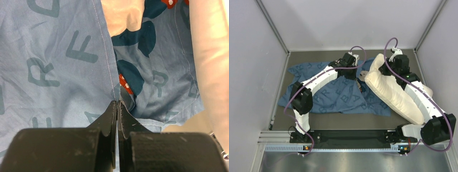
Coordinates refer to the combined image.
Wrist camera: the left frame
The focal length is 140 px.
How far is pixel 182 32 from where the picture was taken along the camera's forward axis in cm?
27.7

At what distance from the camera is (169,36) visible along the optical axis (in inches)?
10.78

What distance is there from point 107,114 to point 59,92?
0.163 m

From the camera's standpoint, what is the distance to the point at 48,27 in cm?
20.9

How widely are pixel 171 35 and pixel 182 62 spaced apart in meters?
0.062

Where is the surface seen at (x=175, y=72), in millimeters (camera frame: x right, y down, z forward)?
(124, -29, 292)

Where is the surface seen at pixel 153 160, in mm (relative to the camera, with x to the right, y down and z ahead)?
(8, 16, 30)

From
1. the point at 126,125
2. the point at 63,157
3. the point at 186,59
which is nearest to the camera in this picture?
the point at 63,157

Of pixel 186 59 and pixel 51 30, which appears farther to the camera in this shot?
pixel 186 59

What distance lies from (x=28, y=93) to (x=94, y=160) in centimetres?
24.9

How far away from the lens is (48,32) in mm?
211

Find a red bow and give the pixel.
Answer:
[125, 84]

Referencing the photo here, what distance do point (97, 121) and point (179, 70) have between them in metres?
0.258

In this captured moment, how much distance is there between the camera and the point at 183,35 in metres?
0.279

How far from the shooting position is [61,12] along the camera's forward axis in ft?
0.655

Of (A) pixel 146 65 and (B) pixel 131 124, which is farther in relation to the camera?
(A) pixel 146 65

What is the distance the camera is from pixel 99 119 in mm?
93

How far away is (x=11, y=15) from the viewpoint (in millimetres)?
198
